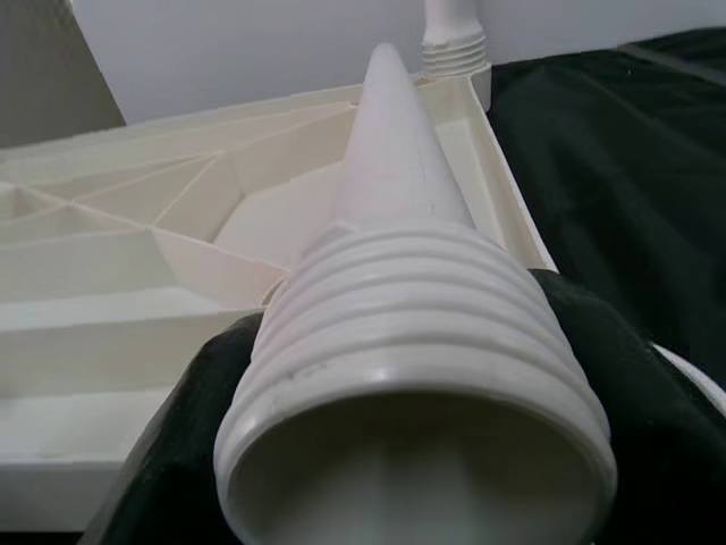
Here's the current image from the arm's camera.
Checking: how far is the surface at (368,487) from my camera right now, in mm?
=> ~72 millimetres
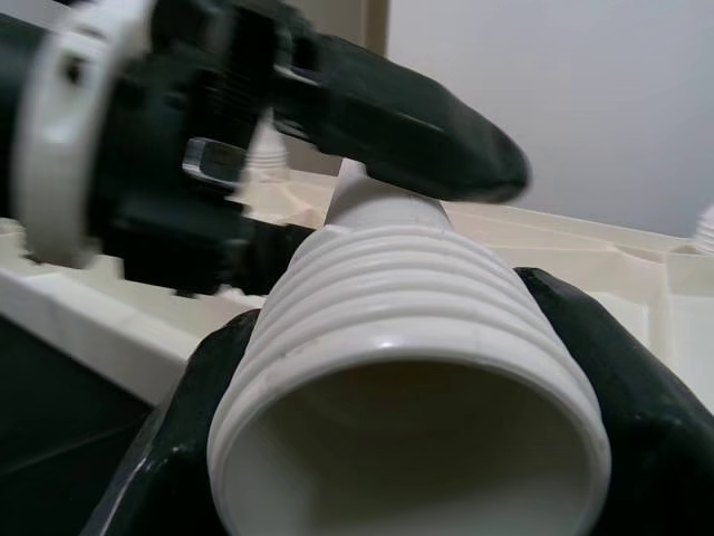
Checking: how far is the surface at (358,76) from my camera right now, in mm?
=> ~85 millimetres
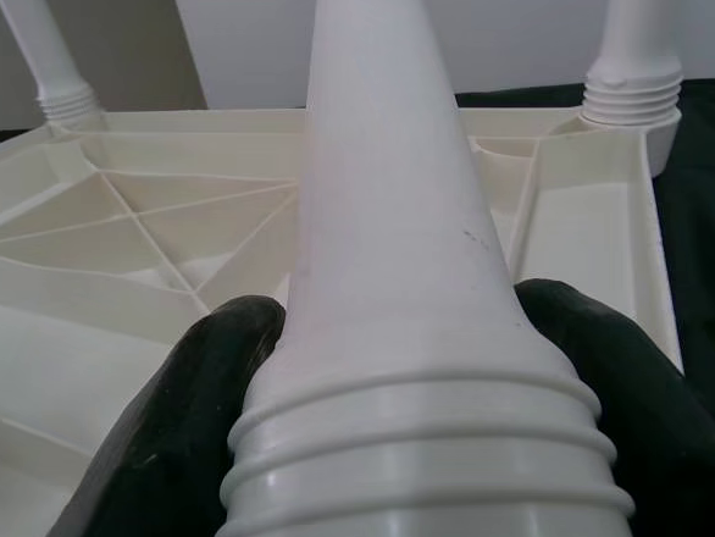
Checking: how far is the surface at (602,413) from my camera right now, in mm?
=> ~66 millimetres
